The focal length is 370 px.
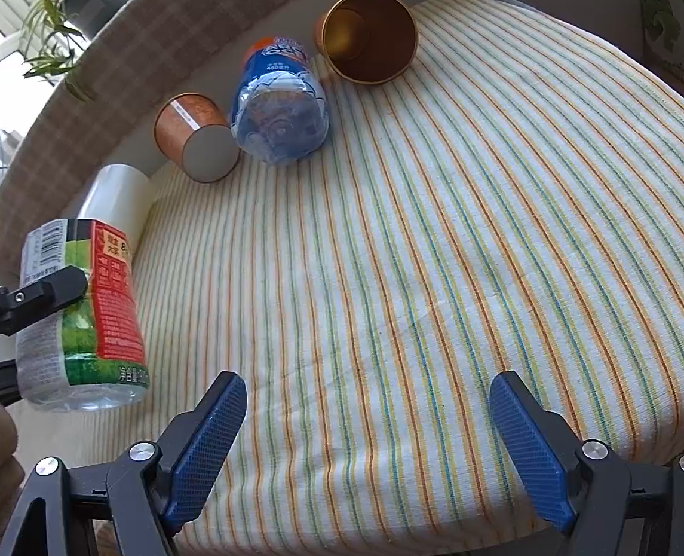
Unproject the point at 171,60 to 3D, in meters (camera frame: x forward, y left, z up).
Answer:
(0.354, 0.212, 0.261)

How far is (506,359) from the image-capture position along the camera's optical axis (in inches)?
4.67

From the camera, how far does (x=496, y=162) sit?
0.161 m

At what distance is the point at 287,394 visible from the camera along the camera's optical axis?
15.8 centimetres

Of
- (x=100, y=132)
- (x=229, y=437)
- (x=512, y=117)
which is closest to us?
(x=229, y=437)

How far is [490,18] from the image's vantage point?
0.228 metres

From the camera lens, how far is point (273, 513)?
0.430 feet

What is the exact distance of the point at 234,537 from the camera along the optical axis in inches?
5.29

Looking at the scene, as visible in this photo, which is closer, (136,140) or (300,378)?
(300,378)

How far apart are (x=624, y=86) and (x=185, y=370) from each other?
0.303 meters

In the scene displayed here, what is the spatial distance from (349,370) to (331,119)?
0.624 ft

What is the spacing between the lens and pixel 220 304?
0.215 metres

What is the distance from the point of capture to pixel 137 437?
200 mm

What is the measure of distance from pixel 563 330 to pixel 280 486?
12.7cm

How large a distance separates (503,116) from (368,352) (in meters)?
0.143

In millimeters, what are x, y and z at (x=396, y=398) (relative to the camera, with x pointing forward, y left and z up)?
(133, -20, -45)

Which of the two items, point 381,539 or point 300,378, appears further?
point 300,378

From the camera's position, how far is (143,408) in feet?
0.688

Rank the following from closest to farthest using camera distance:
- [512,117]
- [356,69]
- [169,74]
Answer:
[512,117] < [356,69] < [169,74]

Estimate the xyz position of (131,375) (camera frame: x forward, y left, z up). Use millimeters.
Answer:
(161, 108, -49)

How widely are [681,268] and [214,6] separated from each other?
0.467m

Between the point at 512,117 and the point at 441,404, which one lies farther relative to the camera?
the point at 512,117

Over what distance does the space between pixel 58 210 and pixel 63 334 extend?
492 mm
